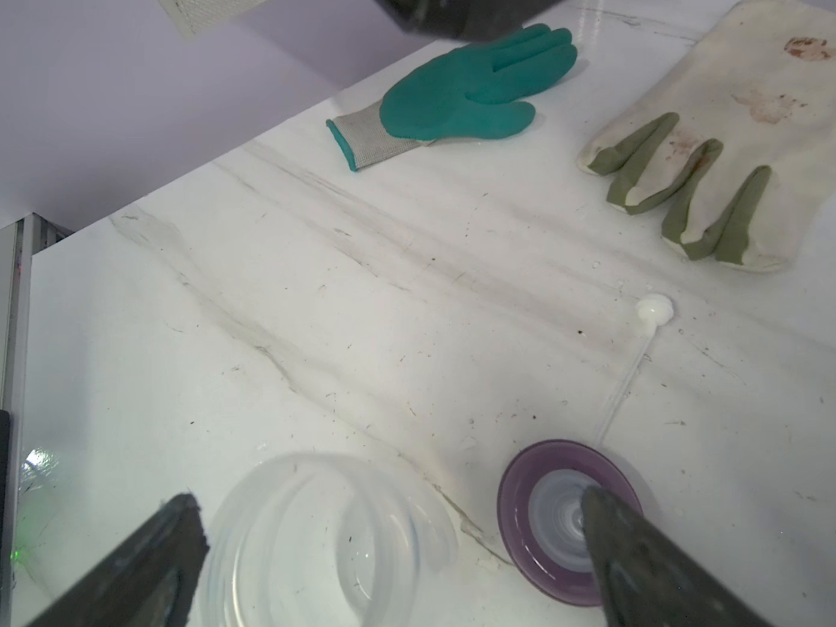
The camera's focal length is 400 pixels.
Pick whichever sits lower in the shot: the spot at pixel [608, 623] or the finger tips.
the spot at pixel [608, 623]
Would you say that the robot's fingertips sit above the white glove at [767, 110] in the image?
no
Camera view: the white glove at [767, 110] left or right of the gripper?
right
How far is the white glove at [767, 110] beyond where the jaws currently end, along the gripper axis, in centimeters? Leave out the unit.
25.6
